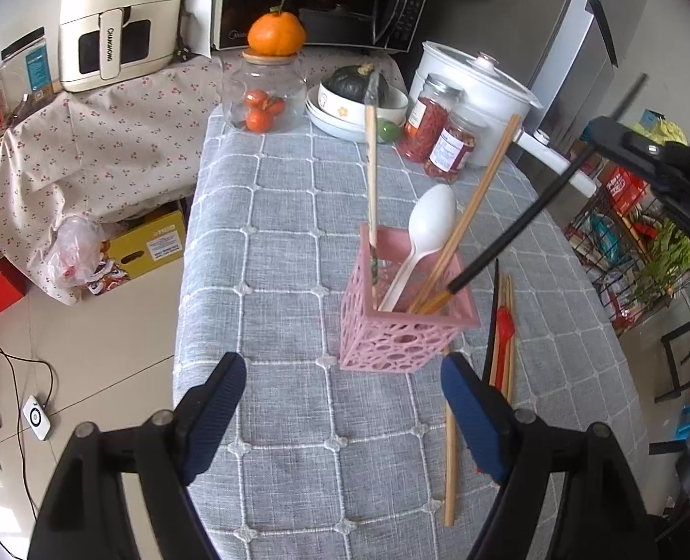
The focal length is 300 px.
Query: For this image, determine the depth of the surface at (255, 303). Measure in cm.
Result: 26 centimetres.
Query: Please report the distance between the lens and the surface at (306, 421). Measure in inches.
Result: 8 inches.
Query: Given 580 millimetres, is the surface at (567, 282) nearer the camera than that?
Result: Yes.
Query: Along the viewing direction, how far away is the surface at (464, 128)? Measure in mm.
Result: 352 millimetres.
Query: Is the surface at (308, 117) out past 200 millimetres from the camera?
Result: Yes.
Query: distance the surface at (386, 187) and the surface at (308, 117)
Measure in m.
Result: 0.21 metres.
